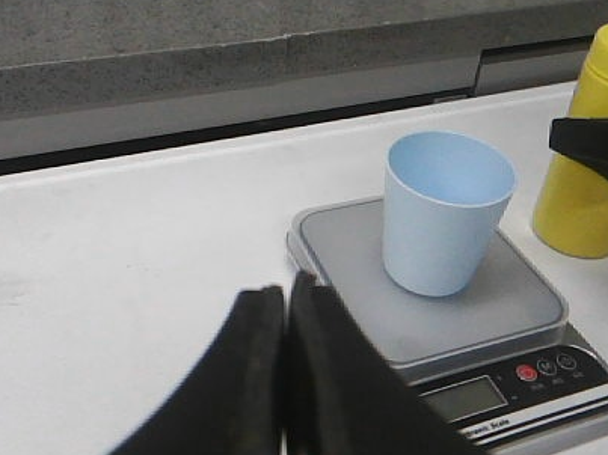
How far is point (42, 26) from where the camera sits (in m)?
0.576

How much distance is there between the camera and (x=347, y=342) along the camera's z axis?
0.102 meters

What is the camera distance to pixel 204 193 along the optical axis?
0.586 m

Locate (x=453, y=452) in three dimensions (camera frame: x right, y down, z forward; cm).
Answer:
(1.5, 2.2, 7.5)

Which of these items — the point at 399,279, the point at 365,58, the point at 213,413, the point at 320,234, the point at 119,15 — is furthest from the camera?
the point at 365,58

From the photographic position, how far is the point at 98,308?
1.590ft

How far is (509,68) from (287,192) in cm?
29.8

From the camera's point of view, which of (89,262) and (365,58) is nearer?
(89,262)

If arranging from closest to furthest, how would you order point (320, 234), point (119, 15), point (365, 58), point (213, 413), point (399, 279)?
point (213, 413) < point (399, 279) < point (320, 234) < point (119, 15) < point (365, 58)

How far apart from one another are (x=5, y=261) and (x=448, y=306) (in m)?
0.300

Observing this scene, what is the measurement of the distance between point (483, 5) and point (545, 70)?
0.129 m

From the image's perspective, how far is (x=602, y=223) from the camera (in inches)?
20.98

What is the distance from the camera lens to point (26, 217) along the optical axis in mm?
547

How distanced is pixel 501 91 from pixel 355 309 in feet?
1.320

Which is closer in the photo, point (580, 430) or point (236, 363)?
point (236, 363)

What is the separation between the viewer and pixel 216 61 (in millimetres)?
583

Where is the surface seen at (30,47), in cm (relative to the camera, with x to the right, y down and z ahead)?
(-20.6, -13.6, 54.6)

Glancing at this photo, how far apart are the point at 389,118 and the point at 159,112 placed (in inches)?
8.70

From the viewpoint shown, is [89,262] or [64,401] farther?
[89,262]

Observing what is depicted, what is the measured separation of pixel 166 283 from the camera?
1.661 ft

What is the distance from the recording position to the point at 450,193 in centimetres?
46.3

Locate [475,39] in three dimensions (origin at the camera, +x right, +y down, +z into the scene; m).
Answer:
(0.160, -0.175, 0.684)

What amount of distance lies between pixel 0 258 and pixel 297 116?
292mm
